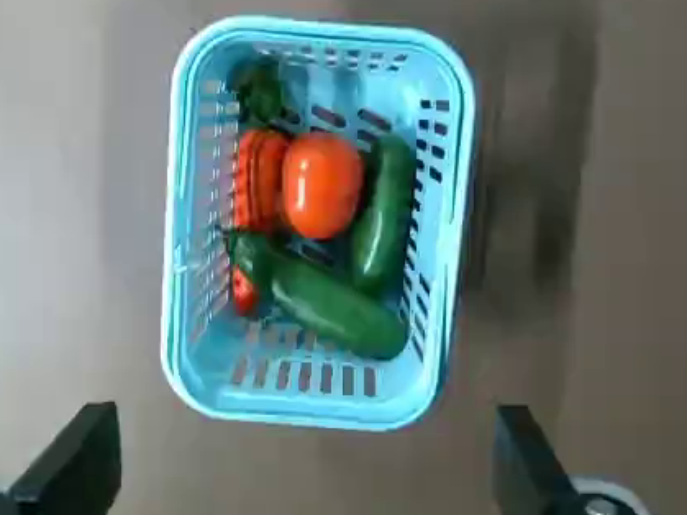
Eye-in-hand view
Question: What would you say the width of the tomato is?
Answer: Around 66 mm

